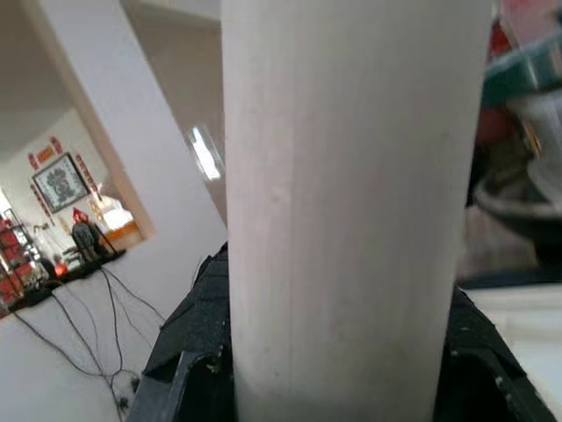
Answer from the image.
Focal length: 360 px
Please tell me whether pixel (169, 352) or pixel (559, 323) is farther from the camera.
pixel (559, 323)
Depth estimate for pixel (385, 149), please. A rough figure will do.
5 centimetres
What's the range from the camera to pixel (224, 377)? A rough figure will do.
6 centimetres
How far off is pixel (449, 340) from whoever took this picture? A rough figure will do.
6 centimetres
